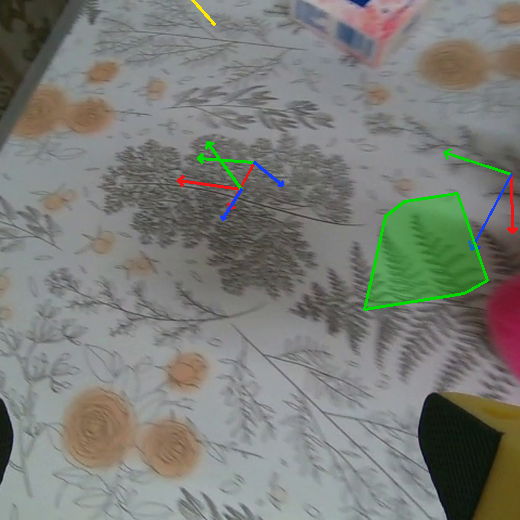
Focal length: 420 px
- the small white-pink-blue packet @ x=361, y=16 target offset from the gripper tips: 9.2 cm to the right, 9.5 cm up, 22.6 cm forward
